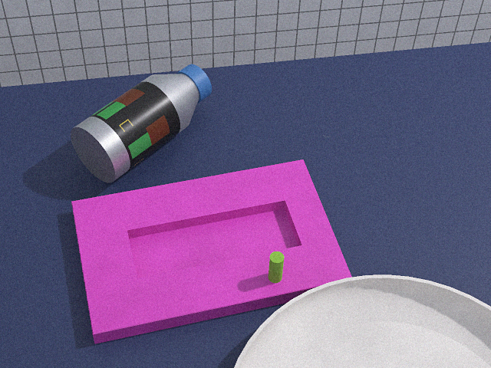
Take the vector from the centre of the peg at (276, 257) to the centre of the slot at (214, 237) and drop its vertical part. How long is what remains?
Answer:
5.4 centimetres.
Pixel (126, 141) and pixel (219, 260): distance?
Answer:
11.2 centimetres.
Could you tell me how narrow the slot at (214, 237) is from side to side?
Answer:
4.2 centimetres.
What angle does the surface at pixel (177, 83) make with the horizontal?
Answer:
31 deg.
